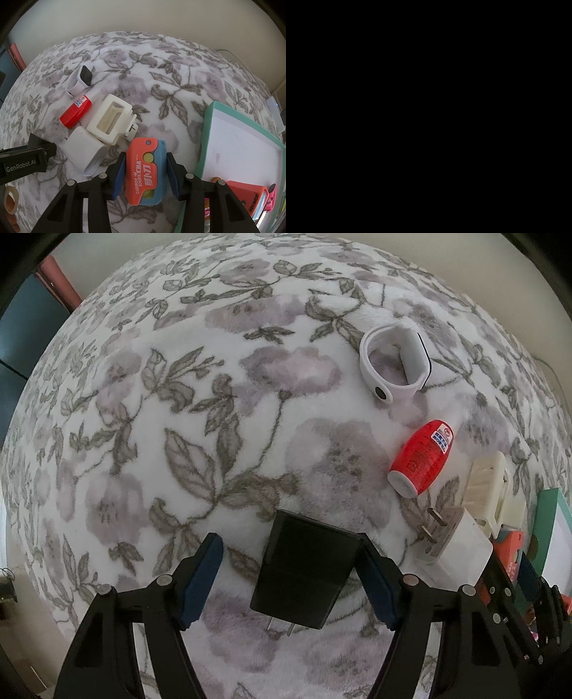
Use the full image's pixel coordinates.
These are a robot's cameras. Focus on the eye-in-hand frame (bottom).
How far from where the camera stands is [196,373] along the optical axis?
0.14m

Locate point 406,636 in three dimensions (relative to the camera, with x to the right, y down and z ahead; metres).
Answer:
(0.036, 0.047, 0.045)

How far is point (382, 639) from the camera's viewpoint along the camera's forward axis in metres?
0.11

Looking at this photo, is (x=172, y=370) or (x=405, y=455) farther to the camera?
(x=172, y=370)

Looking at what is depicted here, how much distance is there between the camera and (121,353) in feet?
0.46

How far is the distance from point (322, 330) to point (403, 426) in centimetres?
9.5

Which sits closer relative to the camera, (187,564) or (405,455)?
(187,564)

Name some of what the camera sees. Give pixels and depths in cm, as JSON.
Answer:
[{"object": "black charger", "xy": [306, 568], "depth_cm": 9.6}]

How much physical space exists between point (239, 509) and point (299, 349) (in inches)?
4.60

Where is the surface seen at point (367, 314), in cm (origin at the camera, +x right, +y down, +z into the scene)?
(6.8, -13.6, 13.5)

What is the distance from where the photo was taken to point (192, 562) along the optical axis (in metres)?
0.08

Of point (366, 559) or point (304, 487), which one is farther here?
point (304, 487)

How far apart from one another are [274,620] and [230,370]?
0.541 feet

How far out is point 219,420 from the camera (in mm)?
132

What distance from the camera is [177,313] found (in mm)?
156

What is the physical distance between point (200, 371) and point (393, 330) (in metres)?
0.14

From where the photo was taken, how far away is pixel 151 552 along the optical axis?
12.0 cm

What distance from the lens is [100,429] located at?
13.8 centimetres
